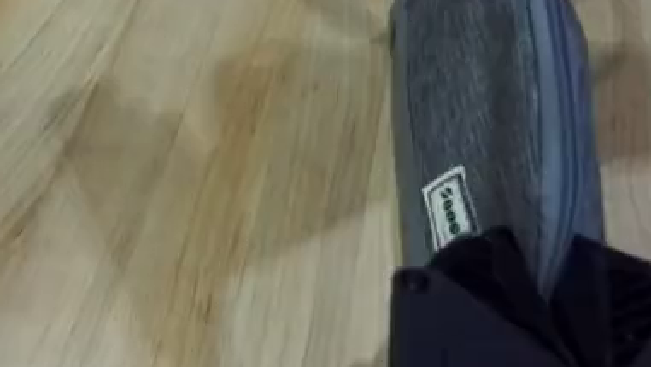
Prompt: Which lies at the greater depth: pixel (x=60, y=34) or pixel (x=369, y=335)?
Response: pixel (x=60, y=34)

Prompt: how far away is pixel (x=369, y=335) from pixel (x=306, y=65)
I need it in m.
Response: 0.143

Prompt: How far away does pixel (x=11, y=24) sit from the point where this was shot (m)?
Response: 0.331

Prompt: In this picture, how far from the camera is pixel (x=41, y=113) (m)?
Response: 0.300

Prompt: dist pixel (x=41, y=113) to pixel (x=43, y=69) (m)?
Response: 0.028

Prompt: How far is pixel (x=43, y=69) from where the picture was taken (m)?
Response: 0.316

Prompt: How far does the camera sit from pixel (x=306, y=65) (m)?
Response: 0.316

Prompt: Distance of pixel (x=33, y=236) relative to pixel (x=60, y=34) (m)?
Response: 0.115

